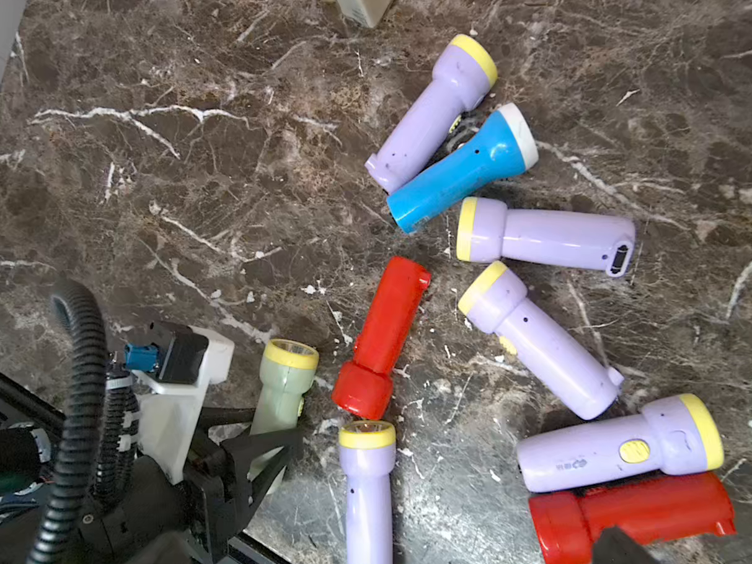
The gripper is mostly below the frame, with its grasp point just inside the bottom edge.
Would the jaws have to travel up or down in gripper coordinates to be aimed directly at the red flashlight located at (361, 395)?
down
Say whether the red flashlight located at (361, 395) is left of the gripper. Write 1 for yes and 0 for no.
1
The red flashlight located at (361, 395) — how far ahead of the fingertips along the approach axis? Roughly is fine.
around 20 cm
